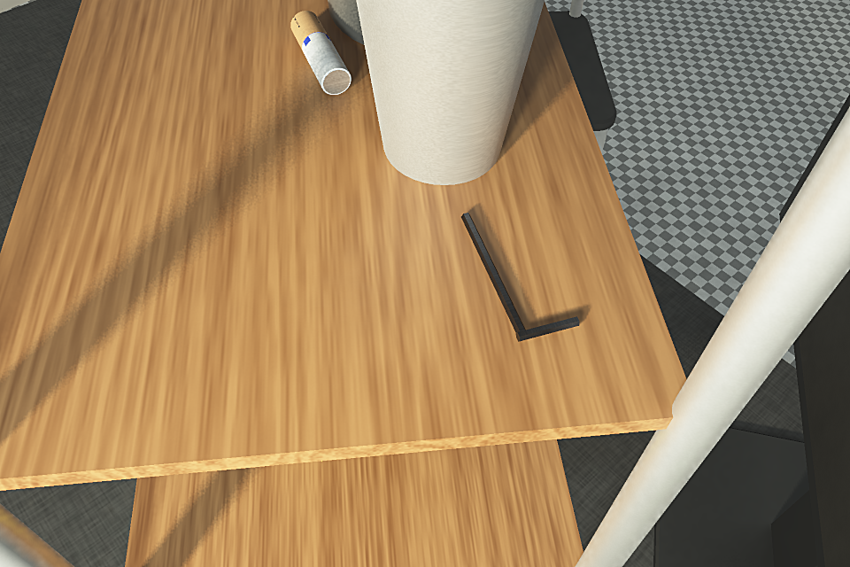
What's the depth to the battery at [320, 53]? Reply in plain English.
It's about 33.5 centimetres away.
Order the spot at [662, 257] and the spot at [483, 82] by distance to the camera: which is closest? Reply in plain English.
The spot at [483, 82] is closer.
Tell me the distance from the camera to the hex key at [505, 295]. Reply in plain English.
26.5 centimetres.
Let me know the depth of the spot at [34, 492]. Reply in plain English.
About 60.4 centimetres.
